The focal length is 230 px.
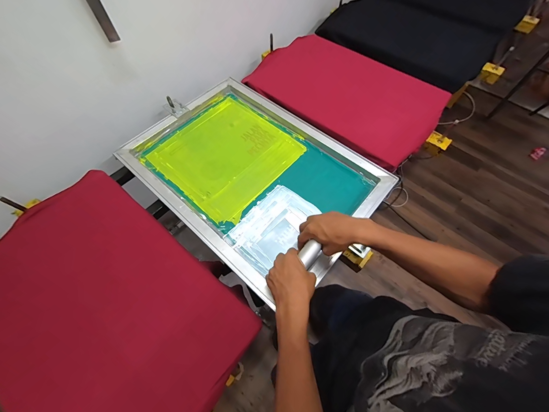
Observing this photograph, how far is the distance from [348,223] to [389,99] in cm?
60.9

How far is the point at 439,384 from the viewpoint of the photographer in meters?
0.224

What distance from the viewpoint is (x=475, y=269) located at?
34.6cm

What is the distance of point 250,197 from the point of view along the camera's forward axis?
640 millimetres

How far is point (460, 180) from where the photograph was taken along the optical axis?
167.8 centimetres

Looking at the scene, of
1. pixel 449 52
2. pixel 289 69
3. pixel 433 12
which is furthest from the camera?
pixel 449 52

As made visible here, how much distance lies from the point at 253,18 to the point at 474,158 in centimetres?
183.9

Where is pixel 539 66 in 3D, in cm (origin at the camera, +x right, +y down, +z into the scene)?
(189.7, -99.5, 168.0)

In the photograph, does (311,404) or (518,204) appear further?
(518,204)

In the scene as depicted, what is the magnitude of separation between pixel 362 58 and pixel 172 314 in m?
1.064

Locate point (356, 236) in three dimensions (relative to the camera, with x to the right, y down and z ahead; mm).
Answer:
(137, 50, 393)

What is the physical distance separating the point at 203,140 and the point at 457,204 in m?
1.728

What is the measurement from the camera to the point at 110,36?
620 millimetres

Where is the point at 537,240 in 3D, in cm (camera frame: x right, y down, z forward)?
(166.9, 21.7, 149.2)

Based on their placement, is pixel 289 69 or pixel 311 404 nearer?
pixel 311 404

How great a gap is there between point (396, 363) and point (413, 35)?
1.637 m

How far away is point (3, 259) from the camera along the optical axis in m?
0.590

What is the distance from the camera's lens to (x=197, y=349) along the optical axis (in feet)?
1.754

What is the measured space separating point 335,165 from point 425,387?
0.545 meters

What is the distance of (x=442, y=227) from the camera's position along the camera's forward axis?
153.5cm

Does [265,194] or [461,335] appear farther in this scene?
[265,194]

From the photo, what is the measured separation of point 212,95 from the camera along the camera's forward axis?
2.644ft

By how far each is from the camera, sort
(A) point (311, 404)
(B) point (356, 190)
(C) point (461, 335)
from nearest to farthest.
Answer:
(C) point (461, 335), (A) point (311, 404), (B) point (356, 190)
